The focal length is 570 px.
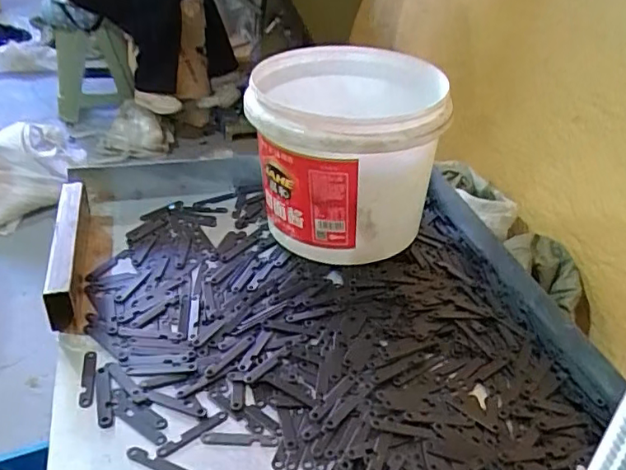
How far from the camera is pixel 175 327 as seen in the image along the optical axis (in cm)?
47.4

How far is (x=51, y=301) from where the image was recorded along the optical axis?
1.469 ft

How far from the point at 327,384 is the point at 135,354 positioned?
0.15 m

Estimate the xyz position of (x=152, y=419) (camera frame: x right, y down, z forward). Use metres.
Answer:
(-0.111, 0.128, 0.402)

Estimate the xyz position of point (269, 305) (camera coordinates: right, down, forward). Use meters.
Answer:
(-0.038, 0.062, 0.501)

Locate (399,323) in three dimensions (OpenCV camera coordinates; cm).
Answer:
(7.6, 7.7, 49.2)

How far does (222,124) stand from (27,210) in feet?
2.79

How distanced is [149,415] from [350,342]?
0.16m

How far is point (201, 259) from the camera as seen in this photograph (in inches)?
21.57

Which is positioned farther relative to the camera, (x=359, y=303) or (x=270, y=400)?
(x=359, y=303)

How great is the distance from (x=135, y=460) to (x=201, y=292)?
0.535ft

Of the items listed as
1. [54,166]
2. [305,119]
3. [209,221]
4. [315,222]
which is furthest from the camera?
[54,166]

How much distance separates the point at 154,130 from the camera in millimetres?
2306

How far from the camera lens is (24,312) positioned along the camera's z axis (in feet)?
5.20

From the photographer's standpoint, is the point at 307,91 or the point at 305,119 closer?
the point at 305,119

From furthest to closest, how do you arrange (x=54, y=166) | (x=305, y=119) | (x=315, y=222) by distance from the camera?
(x=54, y=166) > (x=315, y=222) > (x=305, y=119)

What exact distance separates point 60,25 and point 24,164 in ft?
2.98

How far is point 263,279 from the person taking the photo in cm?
52.8

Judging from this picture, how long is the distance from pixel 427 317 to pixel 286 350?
131 millimetres

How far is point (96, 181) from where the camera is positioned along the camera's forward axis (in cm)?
64.7

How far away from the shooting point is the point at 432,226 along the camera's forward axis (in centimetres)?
61.4

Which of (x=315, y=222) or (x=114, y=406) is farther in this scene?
(x=315, y=222)

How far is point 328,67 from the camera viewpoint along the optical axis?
60.5 cm
